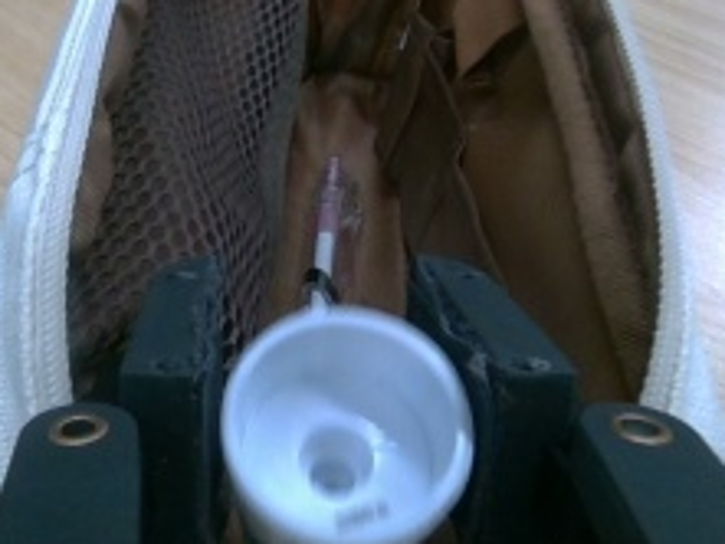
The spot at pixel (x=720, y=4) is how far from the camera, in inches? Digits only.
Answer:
14.0
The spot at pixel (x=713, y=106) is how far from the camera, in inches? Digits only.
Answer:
11.9
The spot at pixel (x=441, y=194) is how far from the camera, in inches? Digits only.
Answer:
7.2
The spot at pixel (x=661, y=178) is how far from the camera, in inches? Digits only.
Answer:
4.2
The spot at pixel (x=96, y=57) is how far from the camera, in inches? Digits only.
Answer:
3.7
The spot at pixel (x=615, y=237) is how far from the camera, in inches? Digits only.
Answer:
4.4
